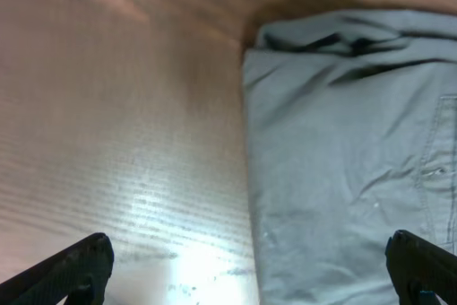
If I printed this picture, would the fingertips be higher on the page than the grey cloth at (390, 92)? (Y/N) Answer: N.
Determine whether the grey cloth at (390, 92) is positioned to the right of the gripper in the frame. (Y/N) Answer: Y
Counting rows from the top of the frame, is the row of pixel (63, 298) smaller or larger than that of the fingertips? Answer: Larger.
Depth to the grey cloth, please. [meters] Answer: 0.232m.
